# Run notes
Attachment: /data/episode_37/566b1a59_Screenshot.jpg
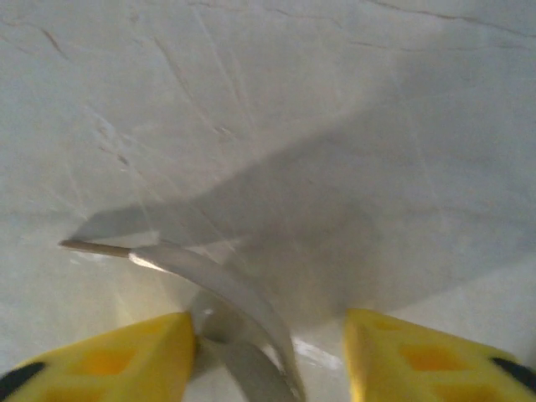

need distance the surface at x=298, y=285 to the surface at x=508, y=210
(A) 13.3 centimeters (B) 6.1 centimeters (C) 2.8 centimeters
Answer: (B) 6.1 centimeters
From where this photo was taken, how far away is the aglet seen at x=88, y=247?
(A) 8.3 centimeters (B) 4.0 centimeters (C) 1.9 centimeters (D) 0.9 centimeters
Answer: (A) 8.3 centimeters
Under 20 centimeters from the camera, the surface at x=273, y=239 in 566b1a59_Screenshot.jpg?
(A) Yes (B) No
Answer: (A) Yes
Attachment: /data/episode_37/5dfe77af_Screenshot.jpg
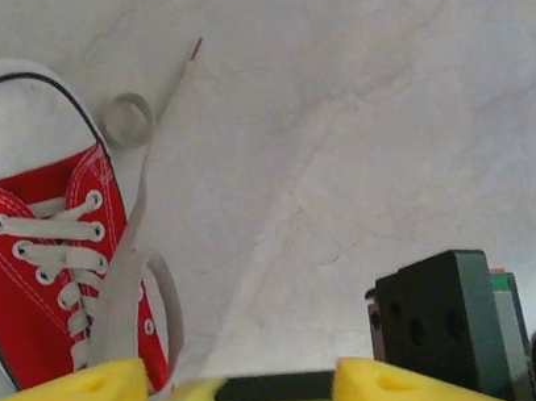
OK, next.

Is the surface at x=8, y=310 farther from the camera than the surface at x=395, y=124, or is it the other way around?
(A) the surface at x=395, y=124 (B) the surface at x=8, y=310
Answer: (A) the surface at x=395, y=124
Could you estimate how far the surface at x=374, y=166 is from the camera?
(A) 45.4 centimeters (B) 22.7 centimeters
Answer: (A) 45.4 centimeters
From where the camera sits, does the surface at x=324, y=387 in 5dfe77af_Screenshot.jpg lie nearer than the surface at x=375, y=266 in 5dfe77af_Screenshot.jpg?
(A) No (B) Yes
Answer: (B) Yes
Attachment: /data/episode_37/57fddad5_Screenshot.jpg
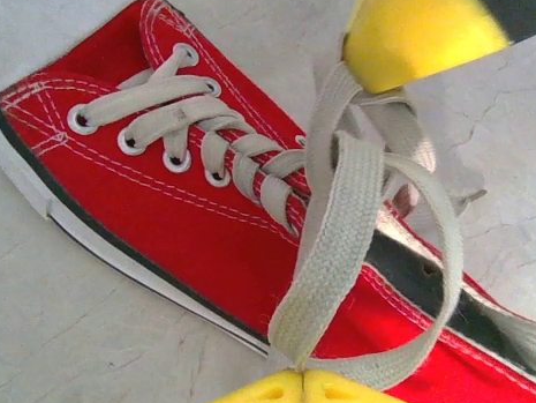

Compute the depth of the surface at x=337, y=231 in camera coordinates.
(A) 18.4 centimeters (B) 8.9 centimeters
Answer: (B) 8.9 centimeters
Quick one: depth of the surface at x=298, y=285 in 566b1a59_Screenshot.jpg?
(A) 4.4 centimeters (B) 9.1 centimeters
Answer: (B) 9.1 centimeters
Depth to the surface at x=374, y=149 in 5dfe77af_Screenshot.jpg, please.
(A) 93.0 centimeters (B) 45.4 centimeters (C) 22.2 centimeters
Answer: (B) 45.4 centimeters
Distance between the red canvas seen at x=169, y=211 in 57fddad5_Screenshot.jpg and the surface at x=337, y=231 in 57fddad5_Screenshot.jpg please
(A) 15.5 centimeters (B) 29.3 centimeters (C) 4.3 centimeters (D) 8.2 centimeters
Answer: (D) 8.2 centimeters
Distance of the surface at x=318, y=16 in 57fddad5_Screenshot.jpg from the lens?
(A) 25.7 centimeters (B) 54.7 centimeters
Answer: (A) 25.7 centimeters
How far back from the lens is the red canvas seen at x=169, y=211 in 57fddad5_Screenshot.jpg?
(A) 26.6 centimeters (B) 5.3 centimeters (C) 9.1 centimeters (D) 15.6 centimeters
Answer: (D) 15.6 centimeters
